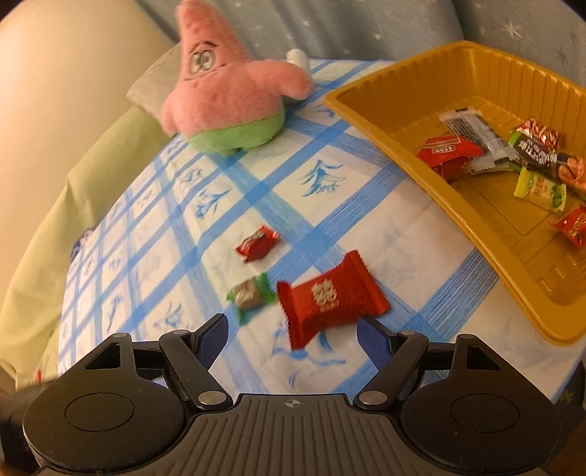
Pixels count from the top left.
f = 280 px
Dragging both straight at the camera, does the small red foil candy at (258, 244) reach it before the white emblem?
no
If the camera may only move in a straight line, which of the pink-and-green plush starfish toy or the red wrapped block at (449, 152) is the longer trip to bump?
the pink-and-green plush starfish toy
Packing a shelf left to right in the order shown in the photo, does the red wrapped block at (449, 152) go in before or after the green-ended wrapped brown sweet?
after
A sideways reach starts at the white emblem and ends at the red wrapped block at (449, 152). Which image direction is that, right or left?
right
If a torch held at the camera lights two identical objects, which ends up lit more strongly, the small red foil candy at (258, 244) or the white emblem?
the white emblem
To widen the gap between the pink-and-green plush starfish toy and the white emblem by nudging only the white emblem, which side of the white emblem do you touch, right or left, in the camera's view?
left
